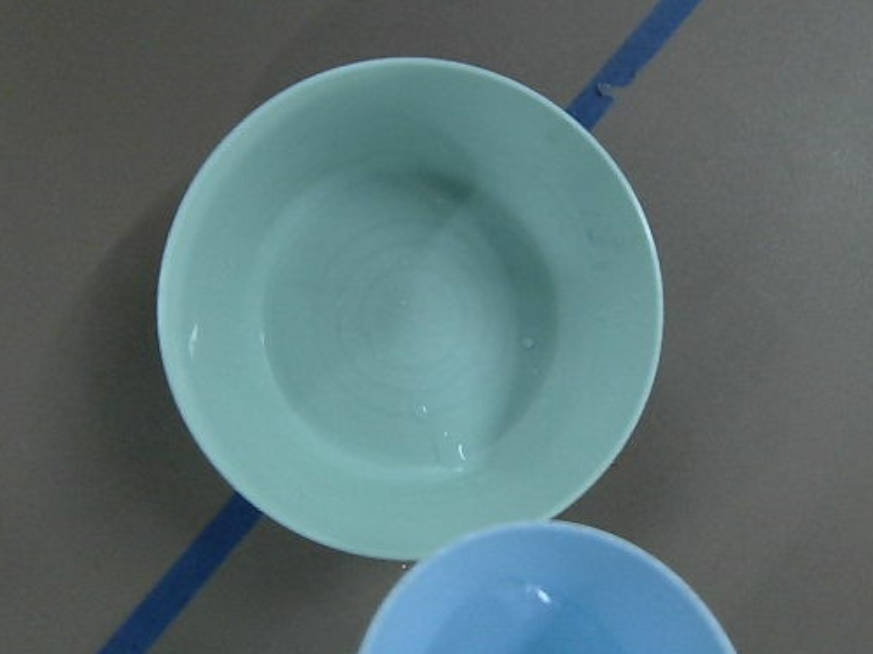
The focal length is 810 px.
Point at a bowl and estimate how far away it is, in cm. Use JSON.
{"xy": [410, 299], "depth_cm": 23.3}
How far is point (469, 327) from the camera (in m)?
0.23
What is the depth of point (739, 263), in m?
0.25
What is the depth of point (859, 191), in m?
0.25
